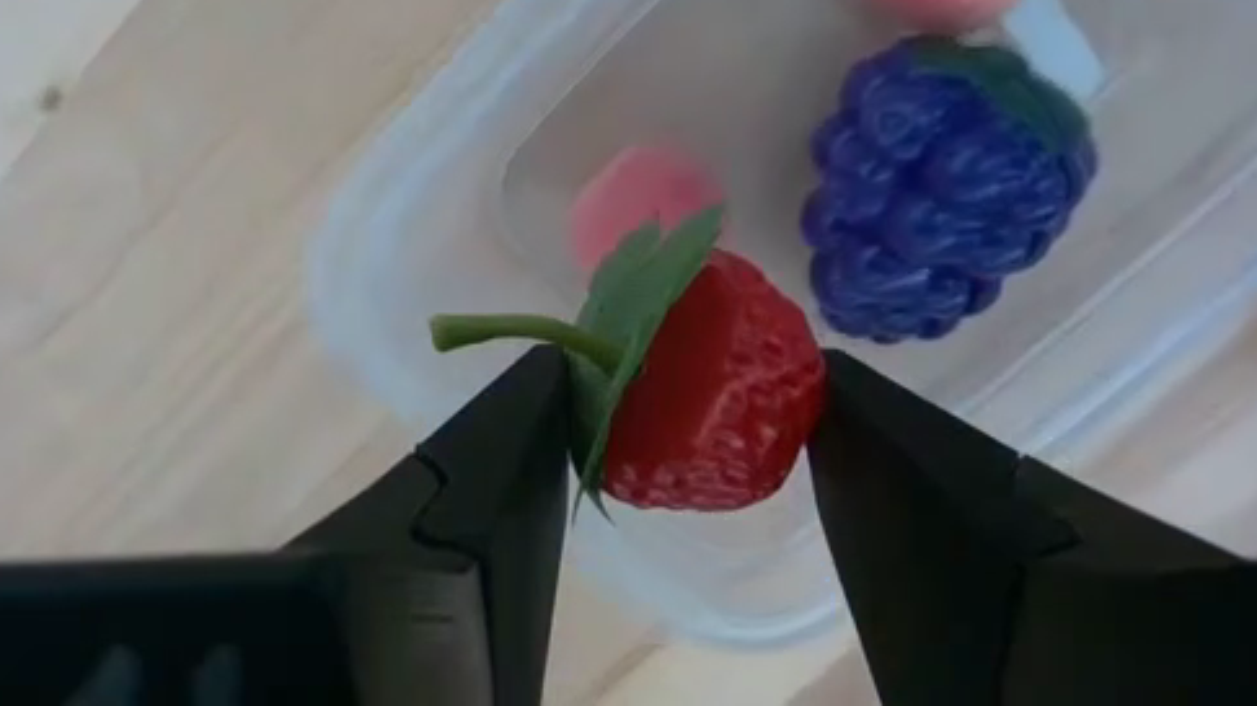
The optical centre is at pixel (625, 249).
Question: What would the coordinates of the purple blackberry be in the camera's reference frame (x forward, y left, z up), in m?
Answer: (0.139, -0.055, 0.016)

